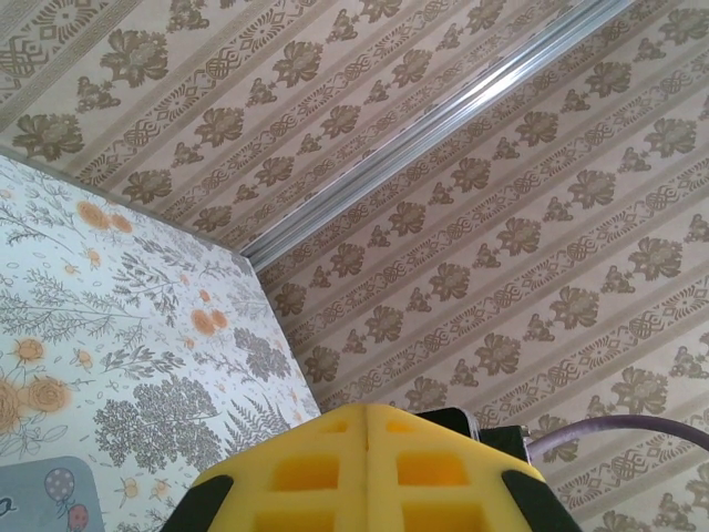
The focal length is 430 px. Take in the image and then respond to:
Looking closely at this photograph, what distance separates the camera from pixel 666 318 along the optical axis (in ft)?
1.998

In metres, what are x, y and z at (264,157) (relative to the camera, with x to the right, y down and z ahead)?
(-0.148, -0.171, 0.678)

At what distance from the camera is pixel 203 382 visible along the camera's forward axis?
1.621 ft

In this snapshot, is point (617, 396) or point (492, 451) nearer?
point (492, 451)

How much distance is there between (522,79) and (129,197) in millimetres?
680

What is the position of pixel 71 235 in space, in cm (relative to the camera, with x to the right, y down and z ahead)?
(-30.1, -3.3, 44.9)

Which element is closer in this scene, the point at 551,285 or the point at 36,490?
the point at 36,490

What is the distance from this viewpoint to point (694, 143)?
64.7 centimetres

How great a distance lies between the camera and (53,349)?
354 millimetres

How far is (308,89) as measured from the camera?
609 millimetres

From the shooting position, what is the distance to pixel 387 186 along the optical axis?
0.817 meters

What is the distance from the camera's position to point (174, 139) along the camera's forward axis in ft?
1.857

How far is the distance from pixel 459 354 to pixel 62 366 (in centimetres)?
53.8

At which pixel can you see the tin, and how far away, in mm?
[39,499], 211 mm

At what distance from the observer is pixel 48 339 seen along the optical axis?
35.5 cm

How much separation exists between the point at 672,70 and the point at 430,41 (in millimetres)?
397

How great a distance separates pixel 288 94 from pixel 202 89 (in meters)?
0.121

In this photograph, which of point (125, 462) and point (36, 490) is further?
point (125, 462)
